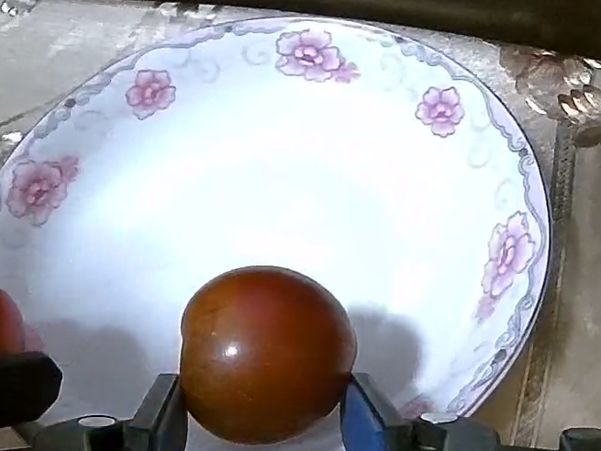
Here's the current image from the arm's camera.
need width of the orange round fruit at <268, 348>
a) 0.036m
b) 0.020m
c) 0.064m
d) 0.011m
a

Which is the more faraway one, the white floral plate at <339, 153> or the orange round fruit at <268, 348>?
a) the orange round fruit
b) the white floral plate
b

